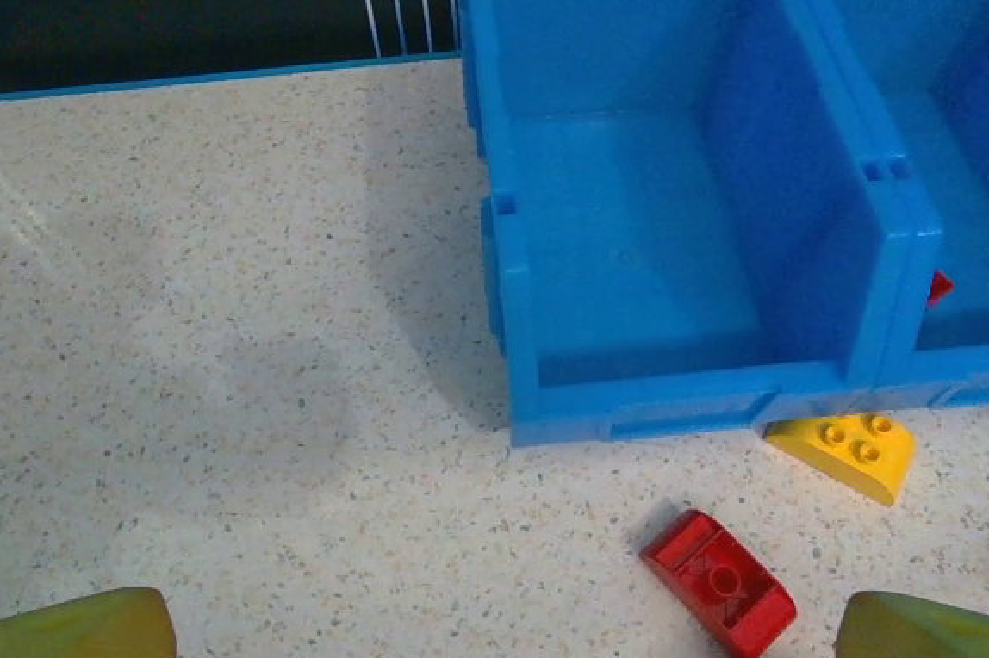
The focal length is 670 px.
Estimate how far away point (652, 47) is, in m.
0.377
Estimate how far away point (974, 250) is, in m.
0.369
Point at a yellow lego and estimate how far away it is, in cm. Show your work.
Location: (860, 450)
Opposite edges: (827, 474), (858, 415)
Span in the image = sqrt((858 - 827)^2 + (474 - 415)^2) = 67 px
Actual span ≈ 3.1 cm
Depth = focal length * actual span / span in the image = 670 * 3.1 / 67 = 31.0 cm
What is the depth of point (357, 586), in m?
0.302
